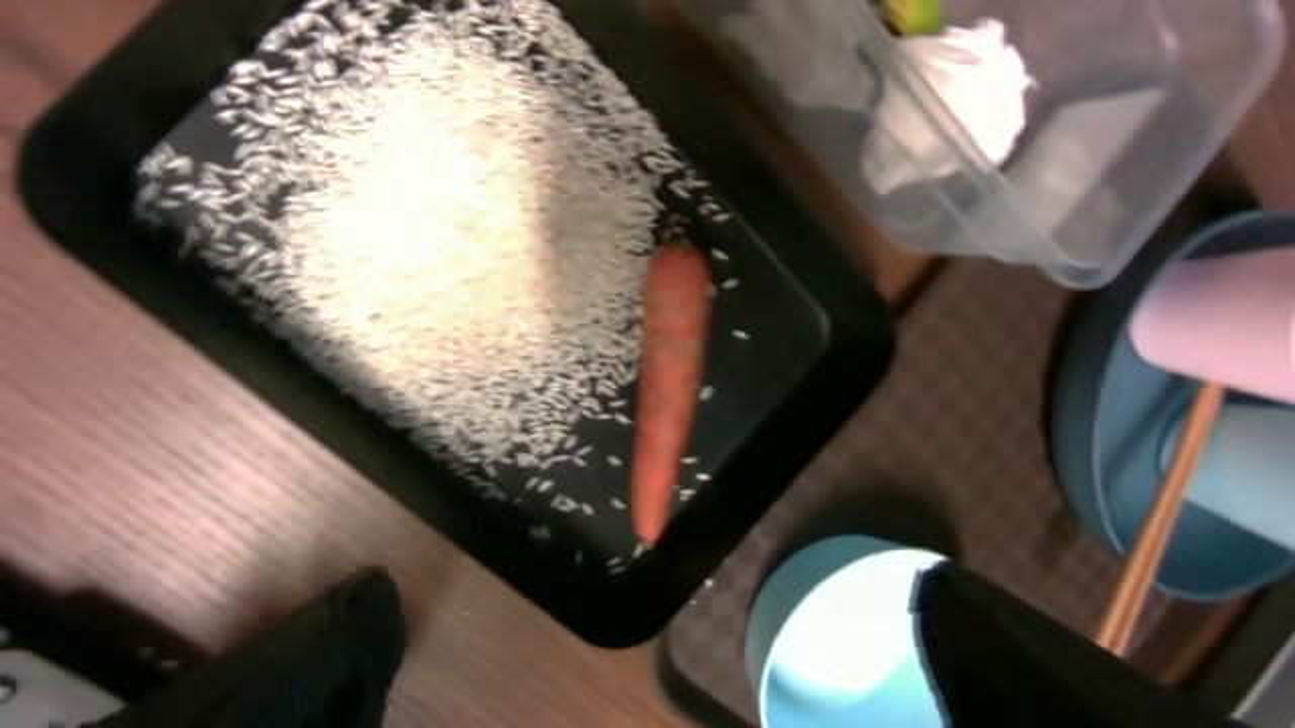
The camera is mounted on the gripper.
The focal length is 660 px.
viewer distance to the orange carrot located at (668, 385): 27.1 cm.
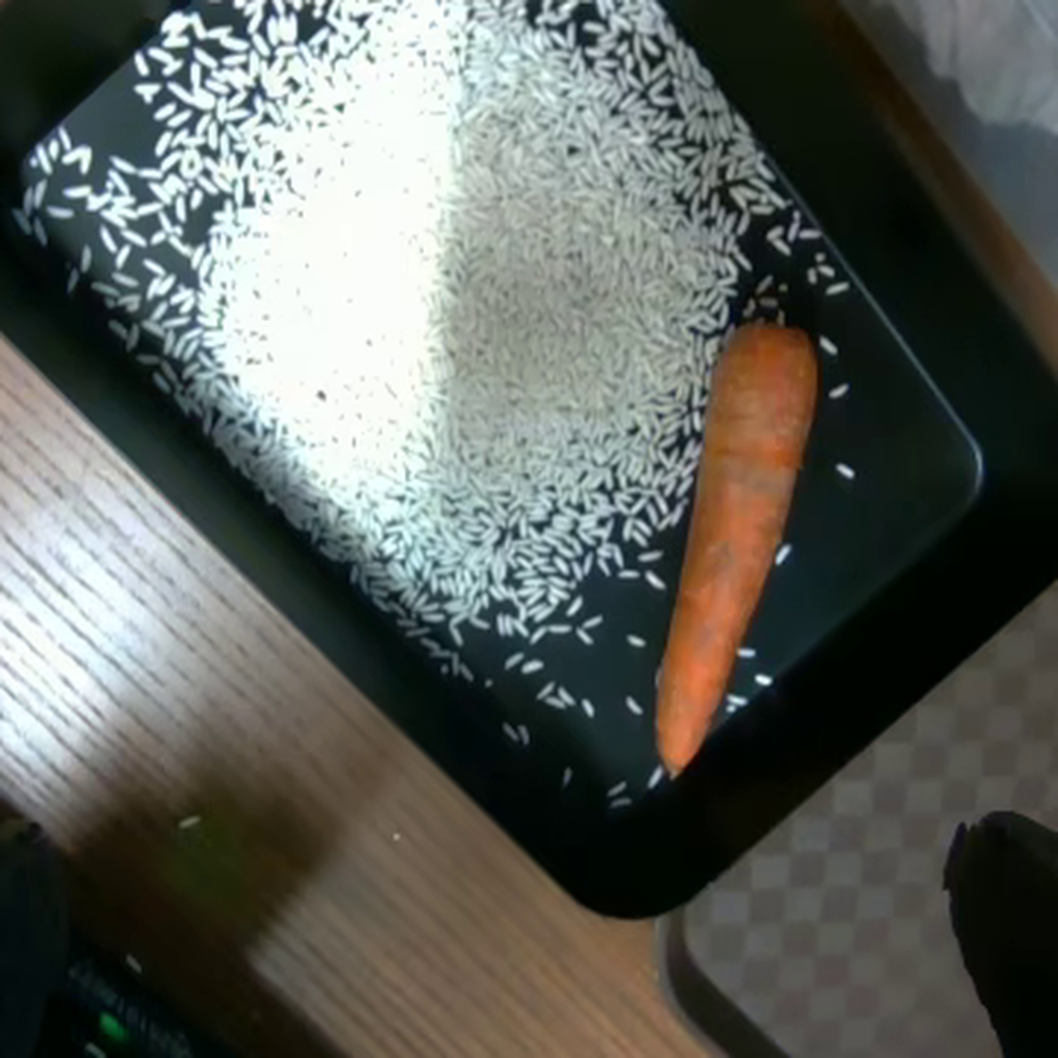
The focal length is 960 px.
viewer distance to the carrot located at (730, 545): 26.1 cm.
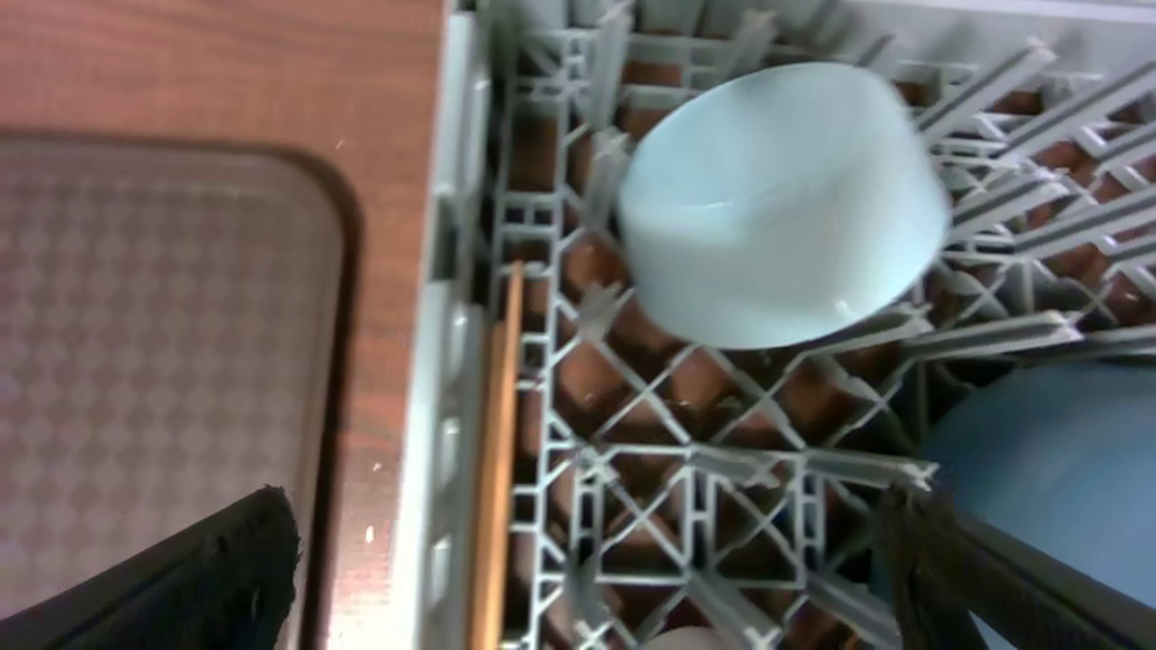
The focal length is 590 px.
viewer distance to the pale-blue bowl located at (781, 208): 17.9 cm.
